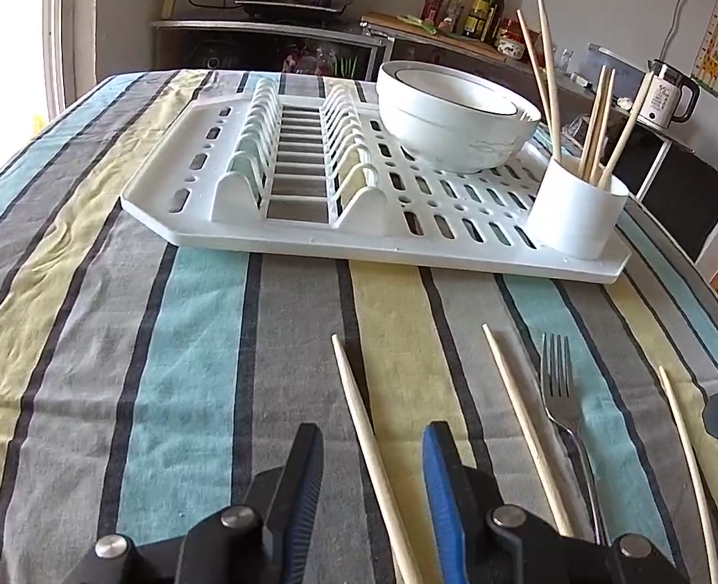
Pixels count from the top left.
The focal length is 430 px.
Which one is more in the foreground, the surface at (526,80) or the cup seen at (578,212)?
The cup seen at (578,212)
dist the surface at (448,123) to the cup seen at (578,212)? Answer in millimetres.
122 millimetres
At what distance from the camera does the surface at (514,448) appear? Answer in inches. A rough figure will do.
7 inches
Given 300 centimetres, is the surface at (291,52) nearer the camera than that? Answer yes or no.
Yes
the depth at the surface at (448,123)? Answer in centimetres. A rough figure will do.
31 centimetres
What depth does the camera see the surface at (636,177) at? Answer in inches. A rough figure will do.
55 inches
